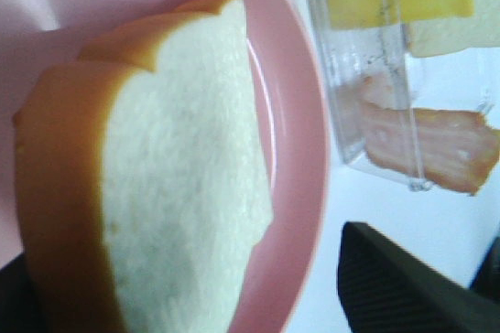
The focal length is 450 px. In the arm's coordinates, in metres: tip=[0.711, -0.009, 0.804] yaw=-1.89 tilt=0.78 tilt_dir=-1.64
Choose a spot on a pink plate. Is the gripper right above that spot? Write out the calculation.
Pink plate: pixel (8, 7)
Spot straight below the gripper: (205, 256)
Error right in the image: about -0.021 m
Error up in the image: about 0.066 m
Image right, in the arm's axes = (cos(yaw), sin(yaw)) = (cos(-1.89), sin(-1.89)) = (-0.314, -0.949)
Image up, in the arm's axes = (-sin(yaw), cos(yaw)) = (0.949, -0.314)
Move = error right * image right + error up * image up = -0.021 * (-0.314, -0.949) + 0.066 * (0.949, -0.314) = (0.069, -0.001) m
Target = tip + move = (0.711, -0.009) + (0.069, -0.001) = (0.780, -0.010) m
Distance to move = sqrt(0.069^2 + (-0.001)^2) = 0.069 m
Lined up (within 0.02 m)? 0.069 >= 0.02, so no
